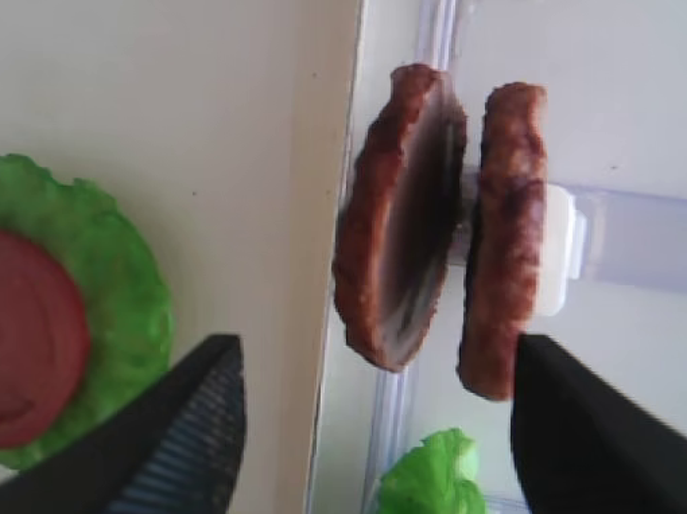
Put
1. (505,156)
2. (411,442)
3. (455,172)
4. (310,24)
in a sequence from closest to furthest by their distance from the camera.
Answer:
(505,156) < (455,172) < (310,24) < (411,442)

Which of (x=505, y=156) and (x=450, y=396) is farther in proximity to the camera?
(x=450, y=396)

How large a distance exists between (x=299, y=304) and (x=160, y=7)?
12.3 centimetres

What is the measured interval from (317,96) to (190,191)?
0.062 metres

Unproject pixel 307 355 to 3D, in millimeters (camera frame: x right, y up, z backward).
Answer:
(-14, -39, -261)

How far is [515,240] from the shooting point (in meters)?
0.147

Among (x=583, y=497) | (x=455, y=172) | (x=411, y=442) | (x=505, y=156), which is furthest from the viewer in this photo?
(x=411, y=442)

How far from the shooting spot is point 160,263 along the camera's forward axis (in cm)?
26.5

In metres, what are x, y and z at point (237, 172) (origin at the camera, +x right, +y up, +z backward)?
(-0.040, 0.032, -0.254)

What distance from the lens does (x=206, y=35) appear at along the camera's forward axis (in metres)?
0.247

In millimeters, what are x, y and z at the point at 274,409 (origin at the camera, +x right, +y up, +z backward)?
(-28, -61, -268)

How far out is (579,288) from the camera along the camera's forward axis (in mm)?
240

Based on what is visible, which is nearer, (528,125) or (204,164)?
(528,125)

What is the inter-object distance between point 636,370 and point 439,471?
0.082 m

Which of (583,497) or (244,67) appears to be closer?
(583,497)

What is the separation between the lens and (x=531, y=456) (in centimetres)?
10.7

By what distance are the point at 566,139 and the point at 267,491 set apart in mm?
183

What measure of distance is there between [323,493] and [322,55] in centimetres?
17.3

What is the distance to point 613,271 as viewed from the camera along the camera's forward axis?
236 millimetres

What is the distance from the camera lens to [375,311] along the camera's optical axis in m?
0.163

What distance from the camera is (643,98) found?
0.737 ft

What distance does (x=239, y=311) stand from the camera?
0.263 meters

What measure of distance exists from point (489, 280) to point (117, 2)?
0.183 metres
